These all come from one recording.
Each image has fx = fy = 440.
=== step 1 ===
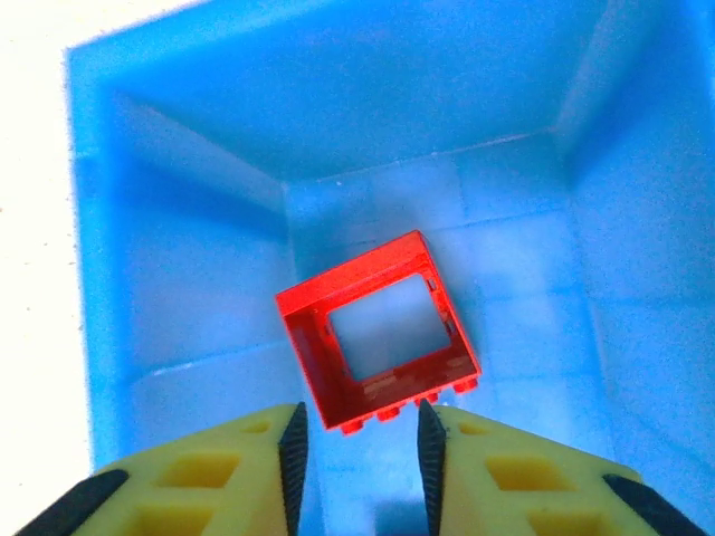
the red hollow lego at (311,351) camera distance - 18.4 cm
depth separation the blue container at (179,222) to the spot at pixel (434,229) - 5.9 cm
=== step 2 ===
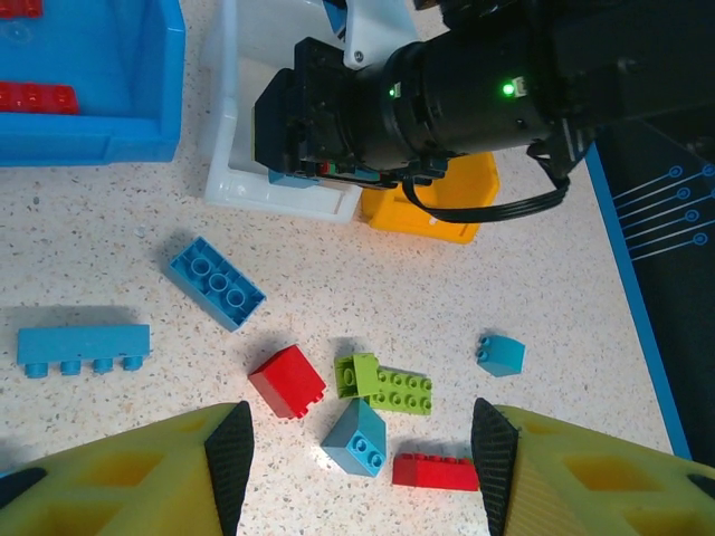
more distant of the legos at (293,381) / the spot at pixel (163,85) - the legos at (293,381)
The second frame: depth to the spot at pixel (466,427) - 40.3 cm
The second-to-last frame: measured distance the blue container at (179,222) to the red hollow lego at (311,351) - 7.9 cm
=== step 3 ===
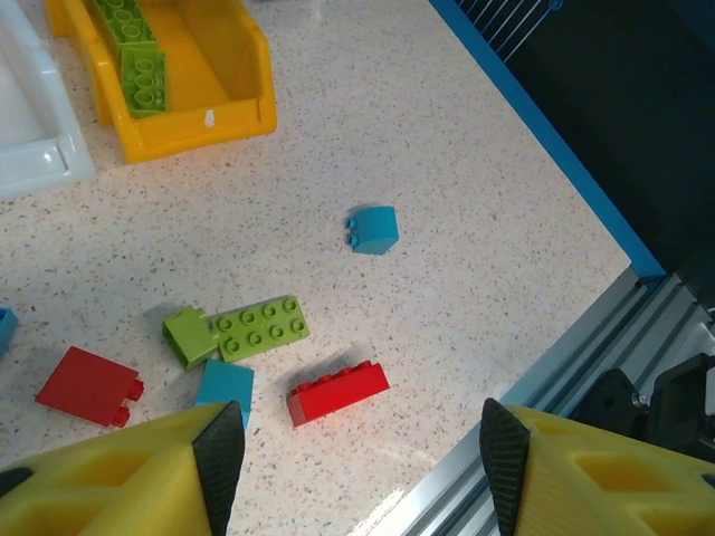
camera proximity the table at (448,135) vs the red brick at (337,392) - the red brick
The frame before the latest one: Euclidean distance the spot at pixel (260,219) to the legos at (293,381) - 13.8 cm
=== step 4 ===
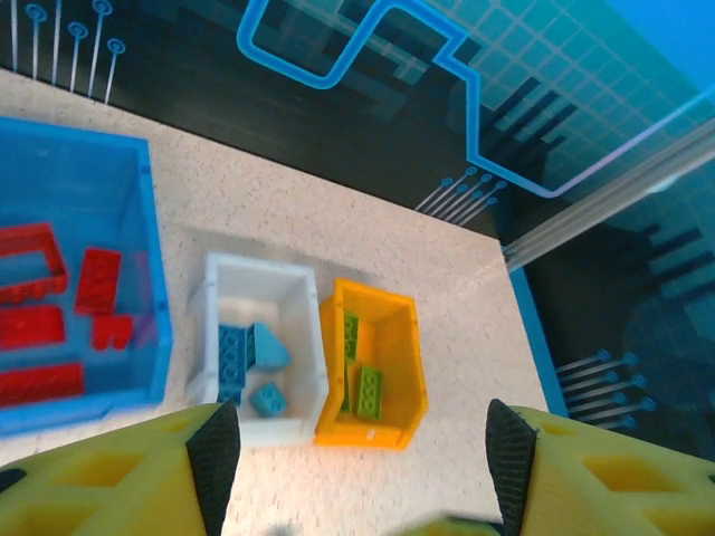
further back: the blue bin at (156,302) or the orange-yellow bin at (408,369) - the orange-yellow bin
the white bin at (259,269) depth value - 45.8 cm
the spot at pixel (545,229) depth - 86.7 cm
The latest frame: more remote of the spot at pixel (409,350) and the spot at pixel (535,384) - the spot at pixel (535,384)
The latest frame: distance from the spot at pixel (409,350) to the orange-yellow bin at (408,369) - 2.3 cm
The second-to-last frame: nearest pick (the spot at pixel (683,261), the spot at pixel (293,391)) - the spot at pixel (293,391)
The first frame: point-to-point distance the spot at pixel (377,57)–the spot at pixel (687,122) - 7.5 cm
